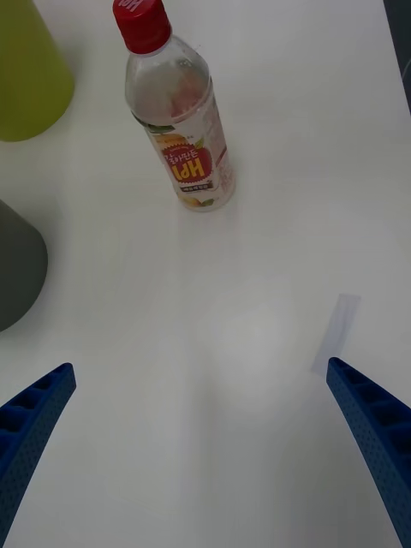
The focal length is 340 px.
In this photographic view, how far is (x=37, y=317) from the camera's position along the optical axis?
0.39 m

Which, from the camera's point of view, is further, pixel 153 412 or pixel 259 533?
pixel 153 412

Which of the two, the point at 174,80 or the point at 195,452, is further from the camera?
the point at 195,452

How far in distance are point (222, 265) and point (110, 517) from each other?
0.27 m

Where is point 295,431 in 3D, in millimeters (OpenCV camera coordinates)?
(82, 139, 300)

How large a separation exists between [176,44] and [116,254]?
22.8 cm

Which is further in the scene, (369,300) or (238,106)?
(238,106)

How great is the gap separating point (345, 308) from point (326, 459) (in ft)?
0.44

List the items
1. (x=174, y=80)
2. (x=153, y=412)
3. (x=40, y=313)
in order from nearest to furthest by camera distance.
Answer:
1. (x=174, y=80)
2. (x=153, y=412)
3. (x=40, y=313)

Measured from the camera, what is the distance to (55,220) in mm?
427

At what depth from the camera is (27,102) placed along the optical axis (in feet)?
1.42

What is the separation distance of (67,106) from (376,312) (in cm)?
48.4

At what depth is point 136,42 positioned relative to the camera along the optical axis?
0.21 meters

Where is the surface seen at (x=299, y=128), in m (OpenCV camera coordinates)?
(0.111, -0.172, 0.390)

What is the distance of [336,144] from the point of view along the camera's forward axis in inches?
14.73

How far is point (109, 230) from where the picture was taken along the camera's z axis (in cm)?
40.5

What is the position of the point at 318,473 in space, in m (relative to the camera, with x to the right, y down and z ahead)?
(0.099, 0.170, 0.287)

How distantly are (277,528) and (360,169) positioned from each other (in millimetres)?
353

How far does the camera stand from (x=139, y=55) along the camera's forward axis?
0.22m

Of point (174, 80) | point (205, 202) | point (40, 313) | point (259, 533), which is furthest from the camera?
point (40, 313)

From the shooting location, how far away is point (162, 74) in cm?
22.9

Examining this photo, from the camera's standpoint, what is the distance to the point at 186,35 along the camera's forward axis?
0.47m

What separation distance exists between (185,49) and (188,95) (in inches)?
1.15
